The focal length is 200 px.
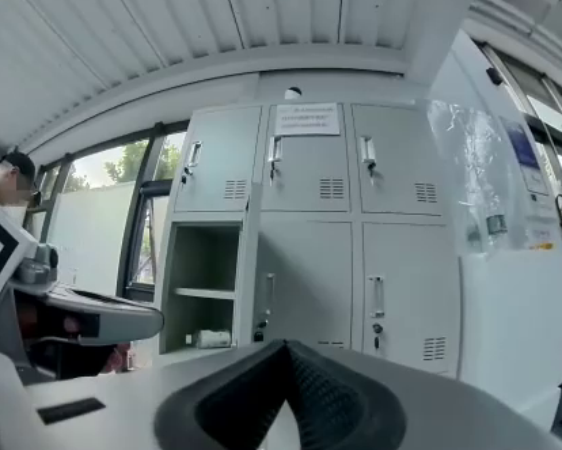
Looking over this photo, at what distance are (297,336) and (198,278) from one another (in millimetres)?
487

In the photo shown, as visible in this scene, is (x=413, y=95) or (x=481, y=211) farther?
(x=413, y=95)

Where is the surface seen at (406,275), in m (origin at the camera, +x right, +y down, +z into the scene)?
(0.330, 0.130, 0.477)

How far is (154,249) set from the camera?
5.161ft

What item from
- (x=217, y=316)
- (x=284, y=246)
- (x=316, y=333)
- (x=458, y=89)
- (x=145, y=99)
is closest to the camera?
(x=316, y=333)

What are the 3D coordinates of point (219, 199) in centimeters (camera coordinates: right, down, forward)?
(-18.9, -7.9, 61.5)

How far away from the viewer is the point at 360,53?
3.972ft

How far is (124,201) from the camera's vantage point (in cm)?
163.8

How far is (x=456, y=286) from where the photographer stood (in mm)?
443

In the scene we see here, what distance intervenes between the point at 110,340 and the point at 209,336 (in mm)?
596

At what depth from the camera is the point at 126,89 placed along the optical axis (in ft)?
4.742

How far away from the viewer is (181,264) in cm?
65.8

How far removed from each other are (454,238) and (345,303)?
1.234 feet

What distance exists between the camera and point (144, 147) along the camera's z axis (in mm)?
1795

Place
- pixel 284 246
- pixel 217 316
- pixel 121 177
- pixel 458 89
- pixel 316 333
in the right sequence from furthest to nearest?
1. pixel 121 177
2. pixel 458 89
3. pixel 217 316
4. pixel 284 246
5. pixel 316 333

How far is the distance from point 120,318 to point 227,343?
619 millimetres

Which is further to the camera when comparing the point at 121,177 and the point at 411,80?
the point at 121,177

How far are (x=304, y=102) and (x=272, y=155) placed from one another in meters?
0.258

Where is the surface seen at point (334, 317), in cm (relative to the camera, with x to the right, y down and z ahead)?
(13.3, 23.1, 47.3)

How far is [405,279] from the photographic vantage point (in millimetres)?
474

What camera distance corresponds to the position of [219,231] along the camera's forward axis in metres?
0.741

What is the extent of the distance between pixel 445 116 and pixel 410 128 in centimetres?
23.1

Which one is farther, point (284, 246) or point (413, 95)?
point (413, 95)
